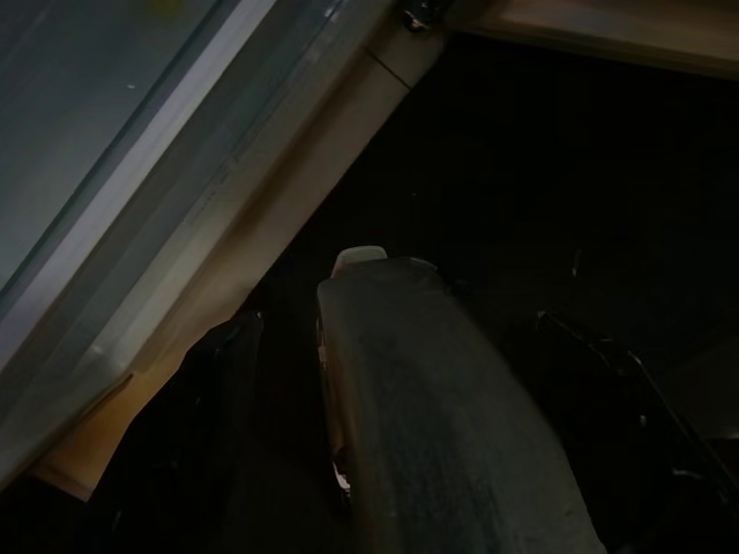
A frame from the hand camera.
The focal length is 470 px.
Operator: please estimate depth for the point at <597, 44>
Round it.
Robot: approx. 46 centimeters
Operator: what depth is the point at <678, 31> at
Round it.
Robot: approx. 45 centimeters
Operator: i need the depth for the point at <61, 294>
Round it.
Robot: approx. 20 centimeters
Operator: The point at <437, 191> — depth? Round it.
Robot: approx. 53 centimeters
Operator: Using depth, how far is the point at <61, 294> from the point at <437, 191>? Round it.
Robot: approx. 40 centimeters
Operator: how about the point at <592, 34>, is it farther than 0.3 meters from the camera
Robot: yes
